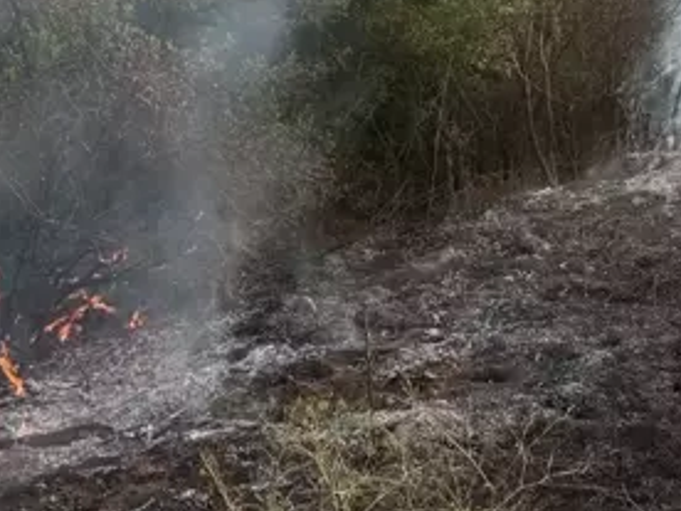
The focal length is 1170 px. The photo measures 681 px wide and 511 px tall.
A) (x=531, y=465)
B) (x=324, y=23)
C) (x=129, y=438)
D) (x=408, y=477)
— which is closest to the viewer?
(x=408, y=477)

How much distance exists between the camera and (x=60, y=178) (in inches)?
256

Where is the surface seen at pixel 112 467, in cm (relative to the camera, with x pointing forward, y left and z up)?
(485, 88, -83)

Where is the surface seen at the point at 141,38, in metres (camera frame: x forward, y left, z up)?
(7.08, 1.15, 1.28)

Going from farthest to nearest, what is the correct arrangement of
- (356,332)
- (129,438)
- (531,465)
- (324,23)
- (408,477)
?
(324,23) → (356,332) → (129,438) → (531,465) → (408,477)

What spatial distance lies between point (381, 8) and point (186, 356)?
3.94 meters

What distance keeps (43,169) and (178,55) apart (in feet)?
4.06

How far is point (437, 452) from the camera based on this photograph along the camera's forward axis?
4212mm

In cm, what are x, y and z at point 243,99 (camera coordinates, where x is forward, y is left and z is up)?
(794, 64, 104)

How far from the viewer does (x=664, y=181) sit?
8.31 m

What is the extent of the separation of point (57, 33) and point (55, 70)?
285mm

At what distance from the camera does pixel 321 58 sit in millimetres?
9031

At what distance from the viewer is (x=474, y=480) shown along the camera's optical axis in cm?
406

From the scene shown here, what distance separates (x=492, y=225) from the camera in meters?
7.73

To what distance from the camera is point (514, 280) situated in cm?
649

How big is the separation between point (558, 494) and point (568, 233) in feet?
11.6

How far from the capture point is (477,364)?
535 cm

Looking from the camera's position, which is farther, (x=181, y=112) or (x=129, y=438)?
(x=181, y=112)

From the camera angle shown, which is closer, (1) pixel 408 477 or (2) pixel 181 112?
(1) pixel 408 477

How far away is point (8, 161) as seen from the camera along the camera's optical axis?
6378 mm

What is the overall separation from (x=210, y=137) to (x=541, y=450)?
3.69 metres

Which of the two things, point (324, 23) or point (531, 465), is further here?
point (324, 23)

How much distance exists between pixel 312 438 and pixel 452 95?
5.85 meters
